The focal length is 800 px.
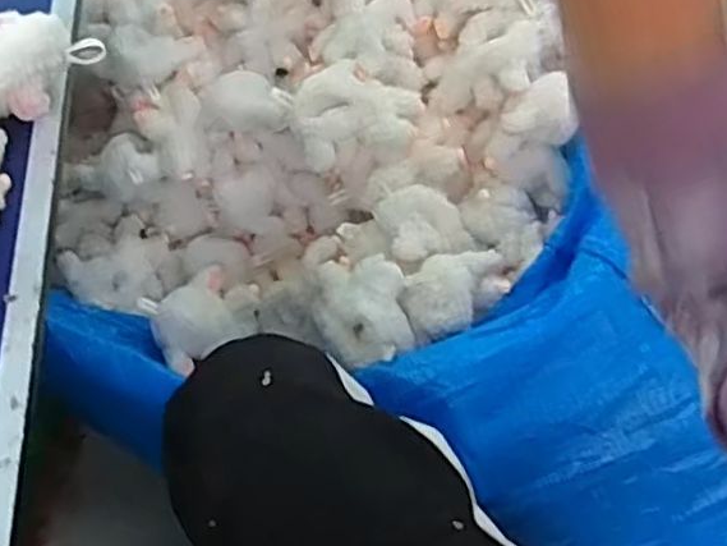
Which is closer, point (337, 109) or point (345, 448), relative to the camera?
point (345, 448)

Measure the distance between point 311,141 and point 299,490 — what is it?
373 mm

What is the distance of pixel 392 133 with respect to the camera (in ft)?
2.55

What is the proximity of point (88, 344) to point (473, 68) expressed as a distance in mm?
465

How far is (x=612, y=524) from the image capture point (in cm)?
74.4

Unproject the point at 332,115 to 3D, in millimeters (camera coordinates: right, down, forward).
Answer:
(-31, -153, 763)

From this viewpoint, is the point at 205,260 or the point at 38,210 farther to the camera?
the point at 205,260

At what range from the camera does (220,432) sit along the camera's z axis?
52.6 cm

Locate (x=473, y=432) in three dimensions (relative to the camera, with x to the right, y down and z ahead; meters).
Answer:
(0.087, 0.128, 0.668)

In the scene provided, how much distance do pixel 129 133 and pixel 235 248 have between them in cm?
17.1

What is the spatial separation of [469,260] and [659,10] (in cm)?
45.8

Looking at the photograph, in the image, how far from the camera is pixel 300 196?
0.86 metres

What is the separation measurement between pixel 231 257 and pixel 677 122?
0.61 meters

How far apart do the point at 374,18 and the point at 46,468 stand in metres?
0.63

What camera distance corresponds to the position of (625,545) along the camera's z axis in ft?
2.49

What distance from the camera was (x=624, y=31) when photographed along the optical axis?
293mm

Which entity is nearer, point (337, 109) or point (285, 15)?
point (337, 109)

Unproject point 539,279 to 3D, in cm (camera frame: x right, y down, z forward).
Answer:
(15.4, 0.4, 72.3)

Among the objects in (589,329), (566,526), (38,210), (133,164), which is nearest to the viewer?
(38,210)

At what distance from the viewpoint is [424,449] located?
54.3 centimetres

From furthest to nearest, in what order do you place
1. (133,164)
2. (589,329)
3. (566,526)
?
(133,164) → (566,526) → (589,329)

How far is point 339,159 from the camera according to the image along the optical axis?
0.78 meters

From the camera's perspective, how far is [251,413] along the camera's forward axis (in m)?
0.52
